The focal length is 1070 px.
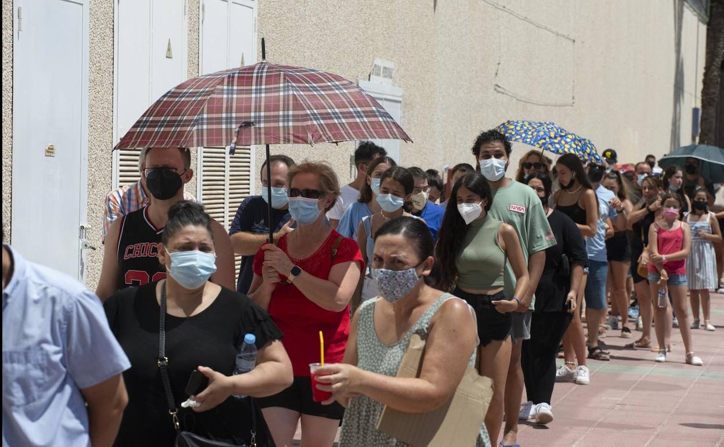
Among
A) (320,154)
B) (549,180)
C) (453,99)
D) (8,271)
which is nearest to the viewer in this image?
(8,271)

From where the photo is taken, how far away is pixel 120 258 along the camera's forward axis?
4645 millimetres

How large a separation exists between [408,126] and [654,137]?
21111 millimetres

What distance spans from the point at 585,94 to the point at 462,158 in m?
8.52

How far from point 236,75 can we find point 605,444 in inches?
155

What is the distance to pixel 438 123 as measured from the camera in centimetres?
1597

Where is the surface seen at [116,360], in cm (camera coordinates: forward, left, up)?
(289, 66, -37)

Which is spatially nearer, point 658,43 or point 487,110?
point 487,110

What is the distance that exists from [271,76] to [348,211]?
2.33 metres

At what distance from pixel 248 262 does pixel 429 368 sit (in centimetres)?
298

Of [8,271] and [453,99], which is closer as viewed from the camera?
[8,271]

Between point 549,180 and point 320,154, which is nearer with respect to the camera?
point 549,180

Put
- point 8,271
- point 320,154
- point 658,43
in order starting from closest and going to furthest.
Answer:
point 8,271, point 320,154, point 658,43

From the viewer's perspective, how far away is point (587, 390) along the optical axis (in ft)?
31.1

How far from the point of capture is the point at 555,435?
775 cm

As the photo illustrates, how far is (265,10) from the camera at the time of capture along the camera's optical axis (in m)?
11.0

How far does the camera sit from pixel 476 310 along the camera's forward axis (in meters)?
6.28

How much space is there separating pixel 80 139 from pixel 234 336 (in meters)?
4.91

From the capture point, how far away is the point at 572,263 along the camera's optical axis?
8219 mm

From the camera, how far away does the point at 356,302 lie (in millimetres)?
6590

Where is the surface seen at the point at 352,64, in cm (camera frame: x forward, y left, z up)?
(1295, 12, 191)

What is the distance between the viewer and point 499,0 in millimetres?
18672

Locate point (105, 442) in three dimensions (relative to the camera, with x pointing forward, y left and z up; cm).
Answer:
(299, 71, -61)
